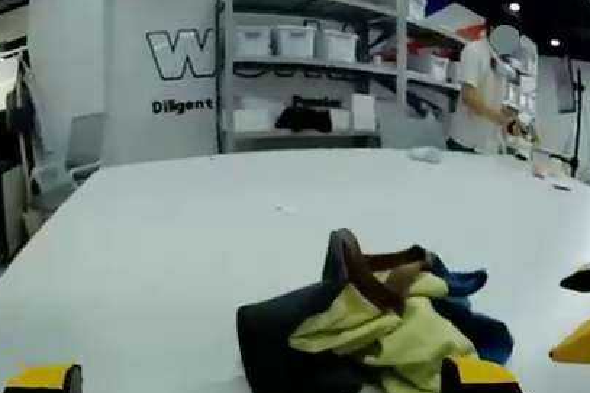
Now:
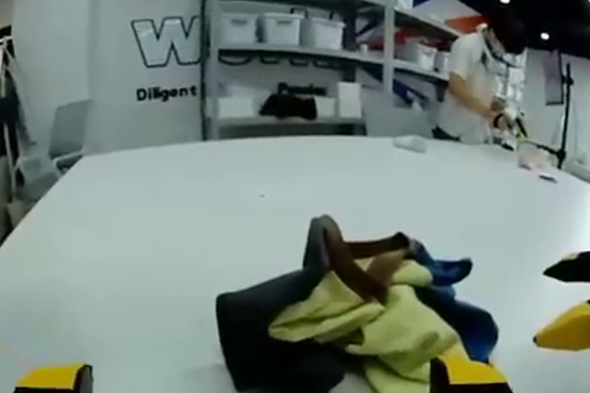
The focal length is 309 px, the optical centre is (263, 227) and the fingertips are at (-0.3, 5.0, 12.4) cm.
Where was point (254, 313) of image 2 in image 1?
[275, 324]
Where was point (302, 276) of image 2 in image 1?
[321, 288]
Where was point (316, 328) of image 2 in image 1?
[335, 340]
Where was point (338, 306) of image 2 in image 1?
[356, 318]
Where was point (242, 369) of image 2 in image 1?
[262, 380]
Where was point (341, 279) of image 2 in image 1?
[359, 291]
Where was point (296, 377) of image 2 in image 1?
[315, 389]
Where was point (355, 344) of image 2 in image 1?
[373, 355]
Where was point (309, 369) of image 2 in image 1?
[328, 380]
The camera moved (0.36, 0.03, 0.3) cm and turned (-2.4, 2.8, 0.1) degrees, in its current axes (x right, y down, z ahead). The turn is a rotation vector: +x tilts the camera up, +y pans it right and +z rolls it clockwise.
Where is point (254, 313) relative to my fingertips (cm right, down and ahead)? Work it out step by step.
Match in image 1: (275, 324)
Lens distortion: small
Without the rotation = (275, 324) rotated by (2.4, -2.8, -0.1) degrees = (260, 310)
Shift in x = 260 - 254 = 6 px, too small to triangulate
Estimated depth ≈ 19.0 cm
Right of the camera = (x - centre x) × depth / focal length = (254 - 263) × 19.0 / 309 = -0.6 cm
Down from the camera = (y - centre y) × depth / focal length = (313 - 227) × 19.0 / 309 = 5.3 cm
From the fingertips = (right, down, depth) - fingertips = (-0.6, 5.3, 19.0) - (-0.3, 5.0, 12.4) = (-0.3, 0.3, 6.6) cm
Between the fingers? no
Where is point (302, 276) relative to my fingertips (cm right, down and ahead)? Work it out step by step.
Match in image 1: (321, 288)
Lens distortion: small
Without the rotation = (321, 288) rotated by (2.4, -2.8, -0.1) degrees = (305, 274)
Shift in x = 305 - 302 = 3 px, too small to triangulate
Estimated depth ≈ 20.1 cm
Right of the camera = (x - centre x) × depth / focal length = (302 - 263) × 20.1 / 309 = 2.5 cm
Down from the camera = (y - centre y) × depth / focal length = (276 - 227) × 20.1 / 309 = 3.2 cm
From the fingertips = (right, down, depth) - fingertips = (2.5, 3.2, 20.1) - (-0.3, 5.0, 12.4) = (2.8, -1.8, 7.7) cm
Between the fingers? no
